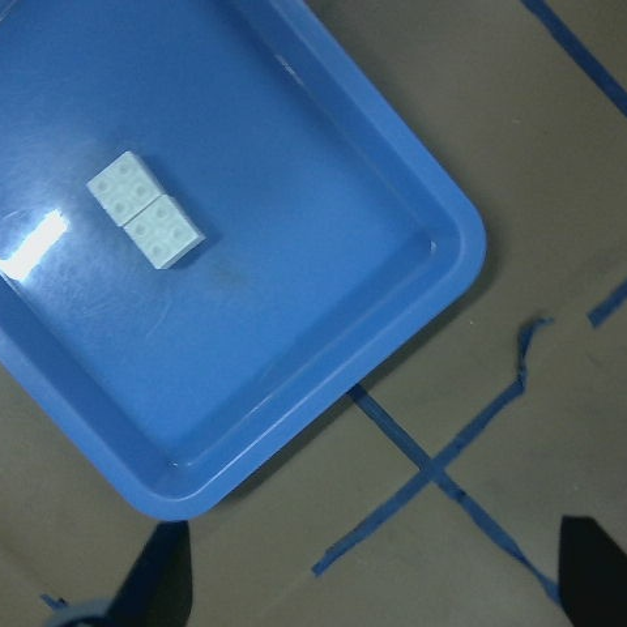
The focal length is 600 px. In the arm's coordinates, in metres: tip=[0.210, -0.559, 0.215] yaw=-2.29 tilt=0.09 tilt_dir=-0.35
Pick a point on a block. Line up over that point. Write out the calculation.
Block: at (162, 231)
Going straight down, the gripper lands at: (359, 403)
Gap right in the image ~ -0.115 m
Gap up in the image ~ 0.107 m
Image right, in the arm's axes = (cos(yaw), sin(yaw)) = (cos(-2.29), sin(-2.29)) = (-0.659, -0.752)
Image up, in the arm's axes = (-sin(yaw), cos(yaw)) = (0.752, -0.659)
Move = gap right * image right + gap up * image up = -0.115 * (-0.659, -0.752) + 0.107 * (0.752, -0.659) = (0.156, 0.016) m
Goal = tip + move = (0.210, -0.559) + (0.156, 0.016) = (0.366, -0.543) m
Distance to move = sqrt(0.156**2 + 0.016**2) = 0.157 m
Already lined up (within 0.02 m)? 0.157 >= 0.02, so no
